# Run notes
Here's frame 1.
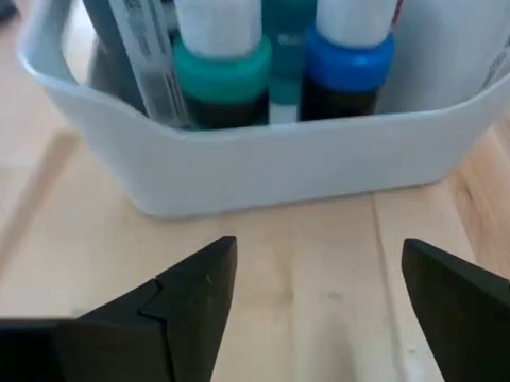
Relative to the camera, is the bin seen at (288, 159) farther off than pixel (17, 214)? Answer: no
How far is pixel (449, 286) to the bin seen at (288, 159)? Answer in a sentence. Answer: Measured point to point, pixel (449, 286) and the bin seen at (288, 159) are 7.8 centimetres apart.
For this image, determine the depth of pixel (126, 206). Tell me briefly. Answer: The camera sees pixel (126, 206) at a depth of 17.6 centimetres.
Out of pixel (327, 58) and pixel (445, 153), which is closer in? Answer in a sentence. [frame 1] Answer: Of pixel (445, 153) and pixel (327, 58), the one nearer the lens is pixel (327, 58).
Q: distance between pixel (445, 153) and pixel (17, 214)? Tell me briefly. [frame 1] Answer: The Euclidean distance from pixel (445, 153) to pixel (17, 214) measures 20.6 centimetres.
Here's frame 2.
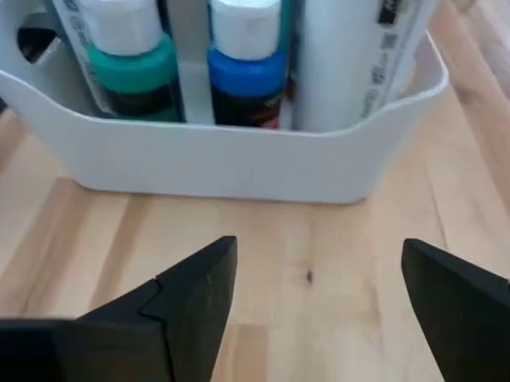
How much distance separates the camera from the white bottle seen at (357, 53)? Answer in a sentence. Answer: Looking through the camera, the white bottle seen at (357, 53) is about 12.7 centimetres away.
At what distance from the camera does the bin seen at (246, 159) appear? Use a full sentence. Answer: The distance from the camera to the bin seen at (246, 159) comes out to 16.7 centimetres.
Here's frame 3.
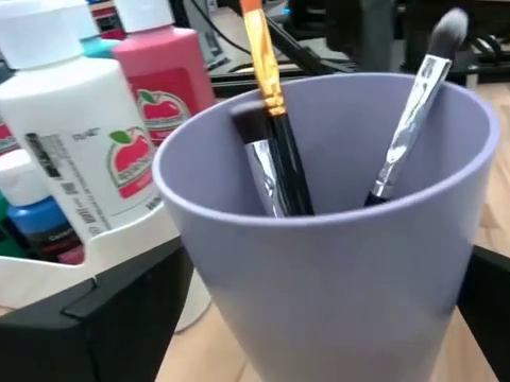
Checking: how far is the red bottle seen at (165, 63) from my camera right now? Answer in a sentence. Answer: The distance from the camera to the red bottle seen at (165, 63) comes out to 19.0 centimetres.
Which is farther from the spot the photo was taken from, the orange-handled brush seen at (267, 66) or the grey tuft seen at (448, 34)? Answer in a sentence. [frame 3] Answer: For the orange-handled brush seen at (267, 66) versus the grey tuft seen at (448, 34), the deeper object is the orange-handled brush.
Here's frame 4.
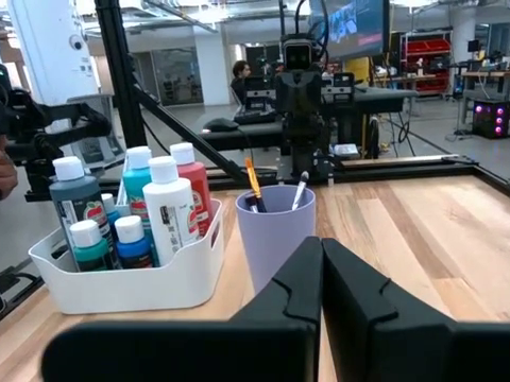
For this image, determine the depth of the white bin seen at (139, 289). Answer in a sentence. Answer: The depth of the white bin seen at (139, 289) is 38.9 centimetres.
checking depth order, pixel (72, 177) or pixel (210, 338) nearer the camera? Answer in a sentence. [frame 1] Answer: Of pixel (72, 177) and pixel (210, 338), the lower depth value goes to pixel (210, 338).
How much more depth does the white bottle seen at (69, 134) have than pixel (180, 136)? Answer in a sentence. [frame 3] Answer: Relative to the camera, the white bottle seen at (69, 134) is deeper than pixel (180, 136) by 4.5 centimetres.
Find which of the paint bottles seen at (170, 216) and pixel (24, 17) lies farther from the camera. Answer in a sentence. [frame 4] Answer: Of the pair the paint bottles seen at (170, 216) and pixel (24, 17), the one farther out is pixel (24, 17).
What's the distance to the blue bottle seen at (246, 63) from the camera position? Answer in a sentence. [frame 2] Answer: The blue bottle seen at (246, 63) lies at roughly 14.2 centimetres from the camera.
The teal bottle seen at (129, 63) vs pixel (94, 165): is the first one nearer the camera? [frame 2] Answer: yes
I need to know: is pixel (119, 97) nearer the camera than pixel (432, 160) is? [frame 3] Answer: no
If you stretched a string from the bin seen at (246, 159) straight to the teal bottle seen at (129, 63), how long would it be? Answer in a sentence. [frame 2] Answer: From the bin seen at (246, 159) to the teal bottle seen at (129, 63) it is 6.2 centimetres.
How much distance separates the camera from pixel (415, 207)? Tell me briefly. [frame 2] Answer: The range from the camera to pixel (415, 207) is 19.5 centimetres.
